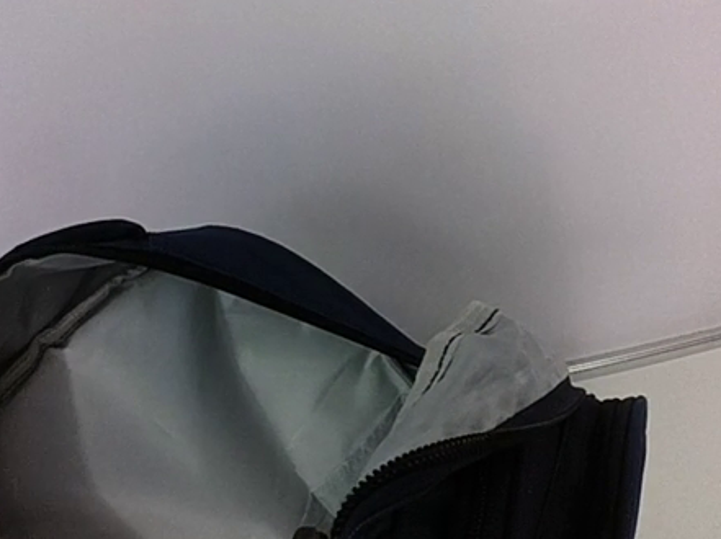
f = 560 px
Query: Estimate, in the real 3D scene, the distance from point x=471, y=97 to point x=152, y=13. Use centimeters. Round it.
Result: 31 cm
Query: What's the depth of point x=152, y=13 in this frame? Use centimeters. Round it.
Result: 48 cm
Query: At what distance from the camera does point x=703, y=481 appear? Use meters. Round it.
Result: 0.45 m
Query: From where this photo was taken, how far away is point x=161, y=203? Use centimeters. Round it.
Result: 60 cm
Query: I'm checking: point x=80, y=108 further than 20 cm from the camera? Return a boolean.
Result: true
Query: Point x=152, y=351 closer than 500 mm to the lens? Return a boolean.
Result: true
